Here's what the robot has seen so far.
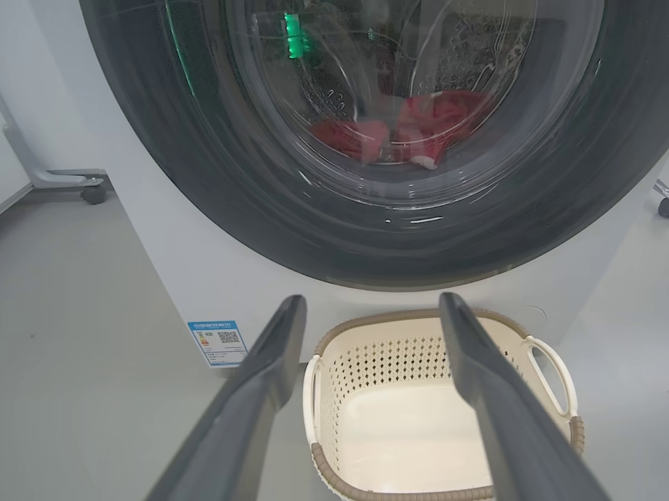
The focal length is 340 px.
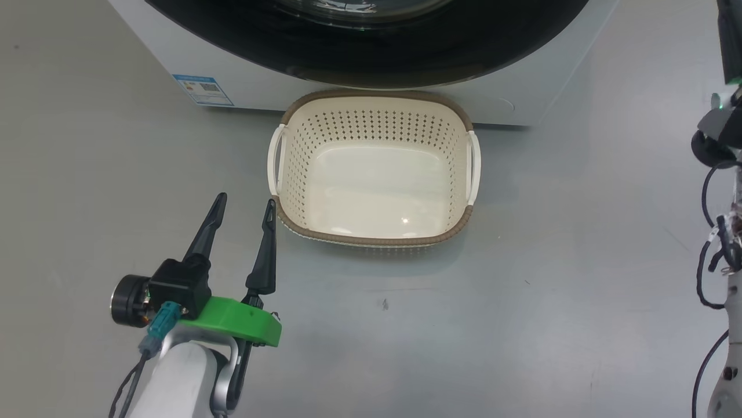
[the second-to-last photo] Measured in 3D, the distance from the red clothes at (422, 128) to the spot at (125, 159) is 11.5 inches.
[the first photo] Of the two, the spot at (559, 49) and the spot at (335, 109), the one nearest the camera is the spot at (559, 49).
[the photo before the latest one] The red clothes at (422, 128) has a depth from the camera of 14.7 inches.
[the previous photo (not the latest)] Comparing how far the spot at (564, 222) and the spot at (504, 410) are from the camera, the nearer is the spot at (504, 410).
